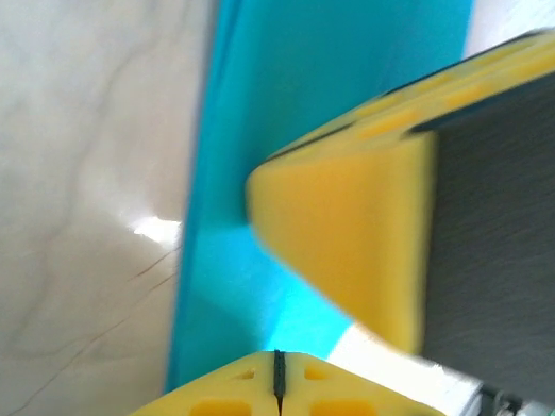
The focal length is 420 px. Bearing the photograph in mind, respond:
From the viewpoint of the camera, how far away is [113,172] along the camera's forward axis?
0.215ft

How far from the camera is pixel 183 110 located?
0.072 meters

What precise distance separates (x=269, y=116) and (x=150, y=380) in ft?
0.189

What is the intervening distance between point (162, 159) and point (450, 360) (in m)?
0.056

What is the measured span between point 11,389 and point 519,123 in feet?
0.260

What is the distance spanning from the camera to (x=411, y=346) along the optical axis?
0.063 meters

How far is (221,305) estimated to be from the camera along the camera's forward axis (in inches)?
3.51

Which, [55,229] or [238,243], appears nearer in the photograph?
[55,229]

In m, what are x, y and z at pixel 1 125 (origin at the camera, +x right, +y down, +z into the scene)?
(-0.036, -0.011, 0.054)

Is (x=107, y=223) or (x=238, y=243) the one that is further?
(x=238, y=243)

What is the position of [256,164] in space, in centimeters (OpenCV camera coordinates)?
(-0.4, -0.9, 8.6)

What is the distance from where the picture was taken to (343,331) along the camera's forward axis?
0.422ft

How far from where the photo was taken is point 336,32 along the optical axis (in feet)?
0.306

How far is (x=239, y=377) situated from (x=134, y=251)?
3.0cm

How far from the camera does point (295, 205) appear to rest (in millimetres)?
72

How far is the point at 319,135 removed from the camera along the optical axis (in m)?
0.085

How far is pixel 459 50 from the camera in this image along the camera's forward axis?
0.443ft

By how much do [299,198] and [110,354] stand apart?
43mm

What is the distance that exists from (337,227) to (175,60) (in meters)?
0.038

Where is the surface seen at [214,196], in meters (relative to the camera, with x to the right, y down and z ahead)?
(-0.012, -0.002, 0.081)
